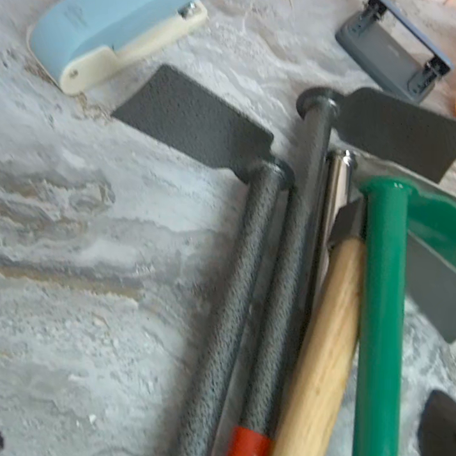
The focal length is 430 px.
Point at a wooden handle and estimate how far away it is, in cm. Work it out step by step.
Pixel: (313, 405)
Edges: (291, 388), (340, 403)
Span in pixels = sqrt((340 - 291)^2 + (403 - 388)^2) = 51 px
Actual span ≈ 2.6 cm
Depth = focal length * actual span / span in pixels = 430 * 2.6 / 51 = 21.9 cm
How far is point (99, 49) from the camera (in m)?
0.285
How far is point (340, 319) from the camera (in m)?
0.238
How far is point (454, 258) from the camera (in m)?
0.300
